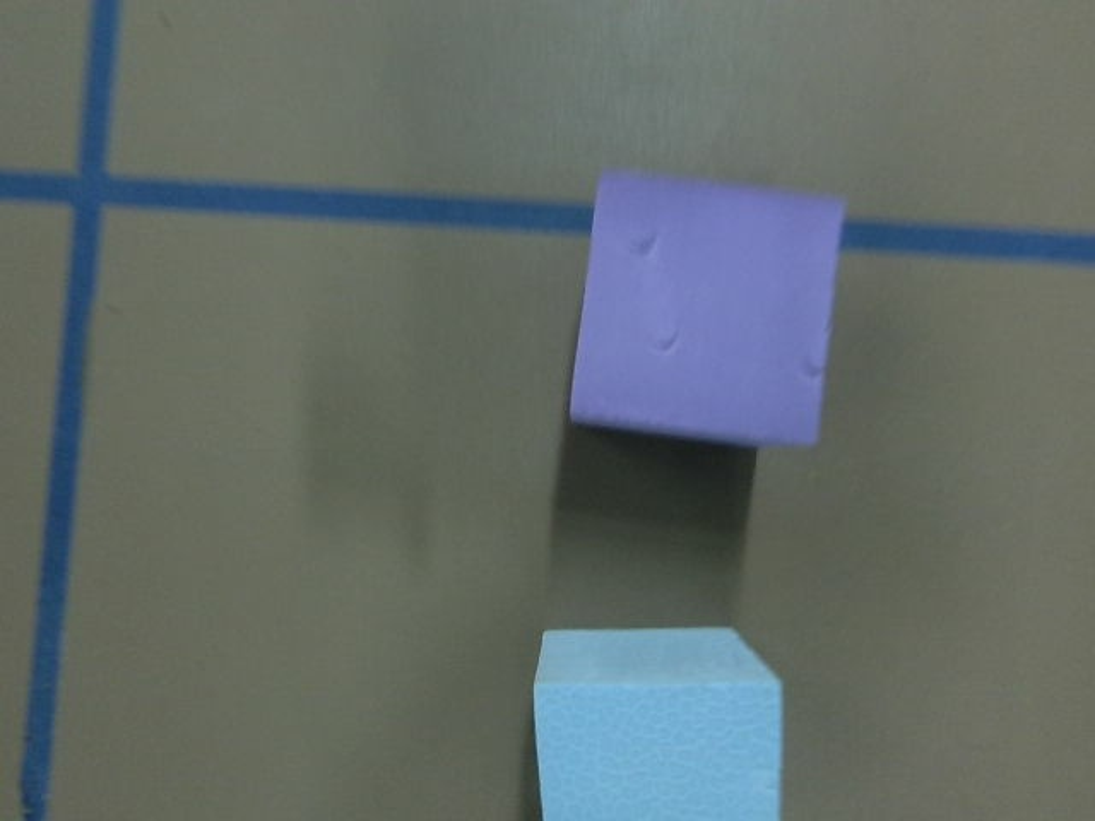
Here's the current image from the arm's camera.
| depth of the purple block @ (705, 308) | 21.1 cm |
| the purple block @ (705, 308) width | 6.6 cm |
